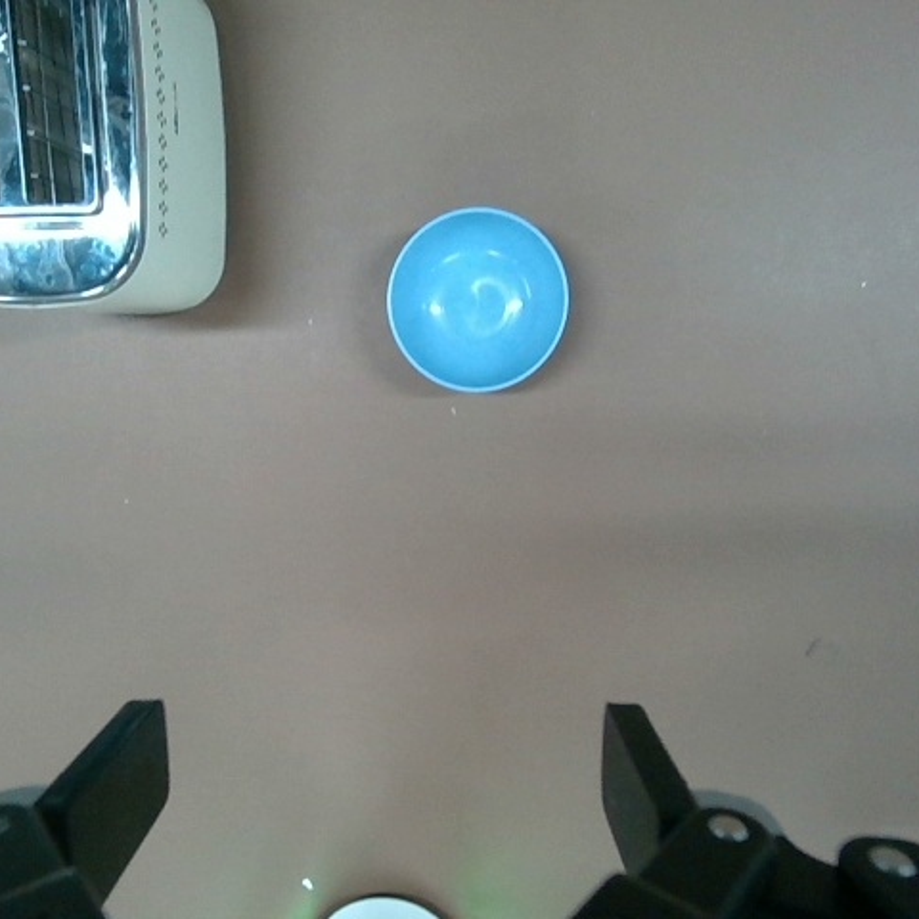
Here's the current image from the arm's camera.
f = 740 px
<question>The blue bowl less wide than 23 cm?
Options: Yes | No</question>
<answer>Yes</answer>
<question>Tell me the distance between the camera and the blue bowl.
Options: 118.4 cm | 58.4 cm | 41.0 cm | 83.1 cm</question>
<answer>58.4 cm</answer>
